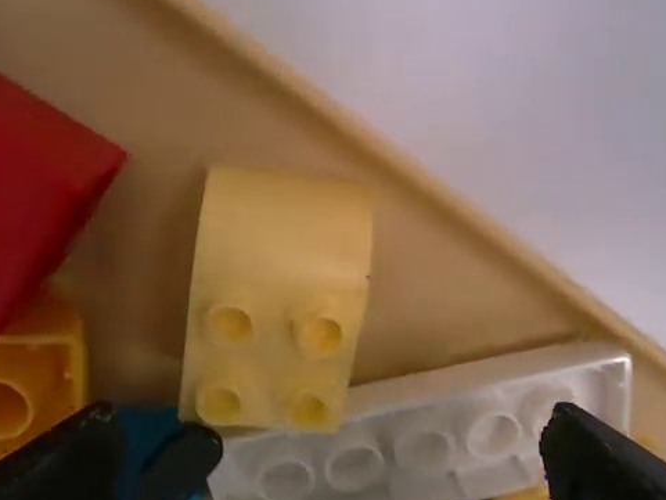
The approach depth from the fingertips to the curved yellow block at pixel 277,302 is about 12 millimeters.
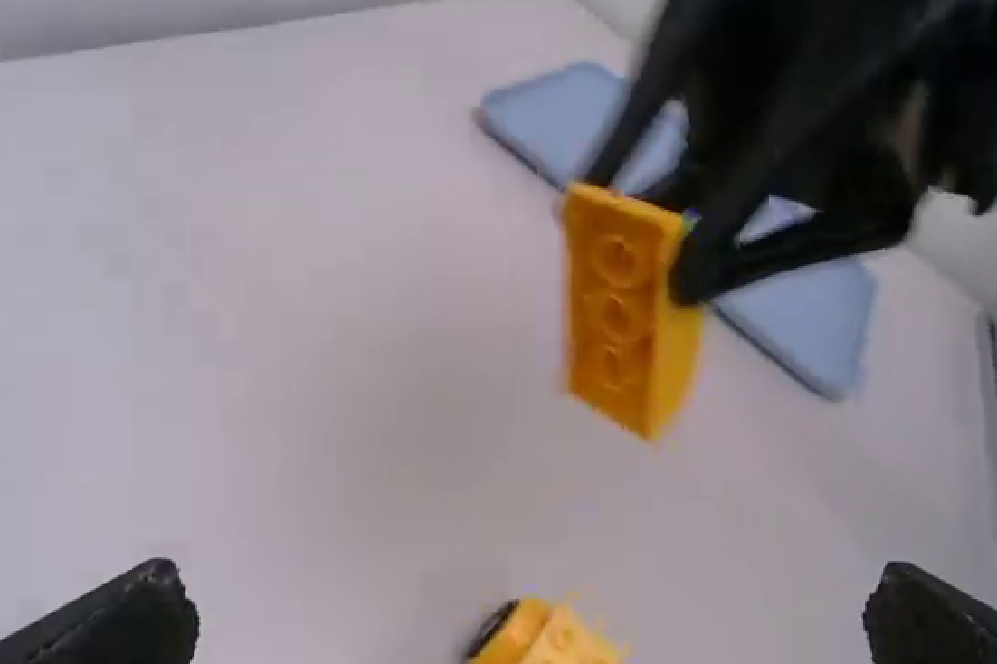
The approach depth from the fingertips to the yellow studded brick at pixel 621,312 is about 93 millimeters.
